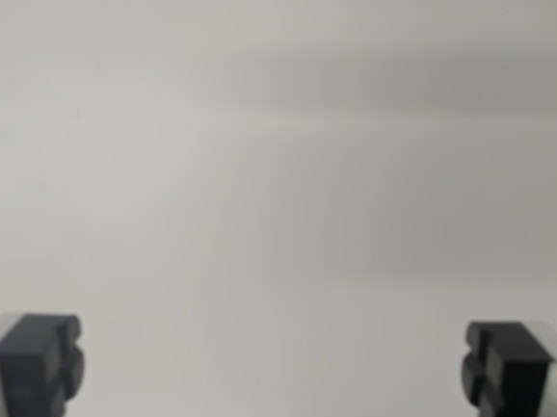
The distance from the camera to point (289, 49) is 0.414 m.
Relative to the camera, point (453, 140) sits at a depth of 0.432 m.
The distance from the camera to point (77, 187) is 0.442 m.
